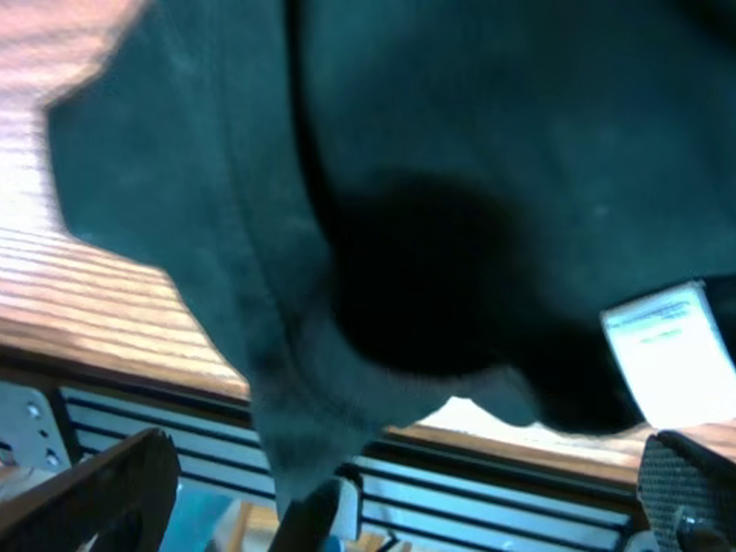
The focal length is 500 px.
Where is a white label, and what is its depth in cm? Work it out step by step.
Location: (675, 356)
Opposite edges: (648, 296), (702, 423)
Apparent size = sqrt((702 - 648)**2 + (423 - 296)**2) = 138 px
Real size ~ 3.6 cm
Depth = focal length * real size / apparent size = 500 * 3.6 / 138 = 13.0 cm
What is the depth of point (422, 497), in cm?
25.3
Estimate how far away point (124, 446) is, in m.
0.08
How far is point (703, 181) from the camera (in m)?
0.13
